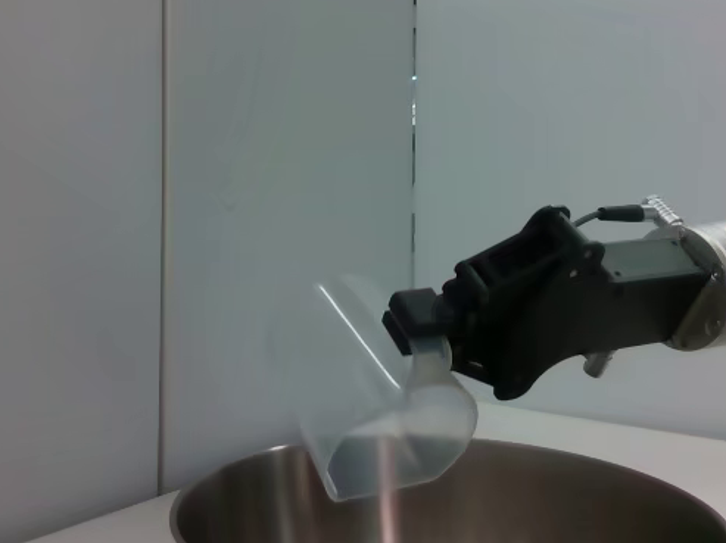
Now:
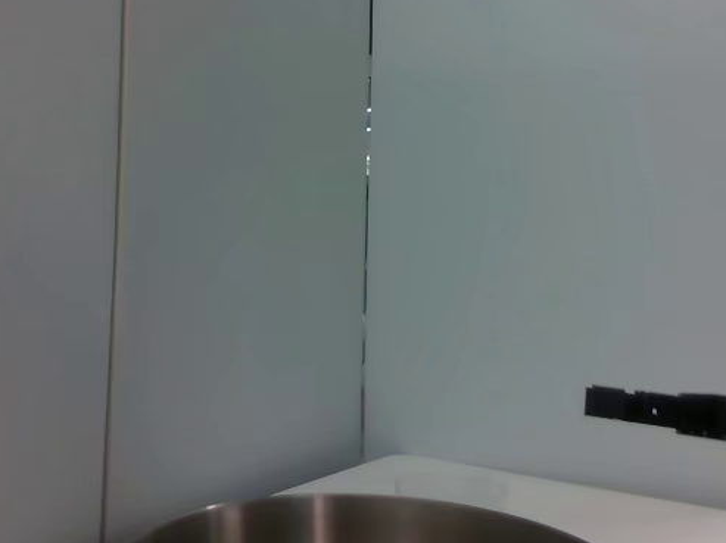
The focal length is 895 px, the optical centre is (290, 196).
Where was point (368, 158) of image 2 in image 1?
[414, 106]
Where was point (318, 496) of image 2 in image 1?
[382, 438]
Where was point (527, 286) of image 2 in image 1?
[582, 231]
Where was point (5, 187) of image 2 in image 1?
[54, 138]
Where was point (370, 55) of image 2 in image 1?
[413, 0]
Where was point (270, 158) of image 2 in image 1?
[315, 107]
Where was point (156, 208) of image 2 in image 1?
[204, 159]
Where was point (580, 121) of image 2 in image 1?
[636, 59]
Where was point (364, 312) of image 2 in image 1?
[413, 263]
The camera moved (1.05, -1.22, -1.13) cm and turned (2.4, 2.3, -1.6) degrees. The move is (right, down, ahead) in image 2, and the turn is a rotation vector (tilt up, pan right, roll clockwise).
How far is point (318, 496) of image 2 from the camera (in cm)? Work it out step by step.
Same point in image 1: (382, 438)
Lens distortion: small
With the camera's turn undone = (382, 438) rotated by (-2.4, -2.3, 1.6) degrees = (339, 480)
Shift in x = 339 − 318 = 21 px
Pixels from centre = 339 − 290 = 49 px
Depth = (focal length × move right − pixels from centre × move ahead) / shift = (895 × 1.05 − 49 × (-1.13)) / 21 = (939.75 − (-55.37)) / 21 = 995.12 / 21 = 47.4 cm
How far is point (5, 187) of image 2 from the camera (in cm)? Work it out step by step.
Same point in image 1: (54, 138)
Lens distortion: small
With the camera's turn undone = (54, 138) rotated by (-2.4, -2.3, 1.6) degrees = (17, 168)
Shift in y = 168 − 187 = -19 px
Pixels from centre = 168 − 196 = -28 px
Depth = (focal length × move down − pixels from centre × move ahead) / shift = (895 × (-1.22) − (-28) × (-1.13)) / (-19) = (-1091.9 − 31.64) / (-19) = -1123.54 / (-19) = 59.1 cm
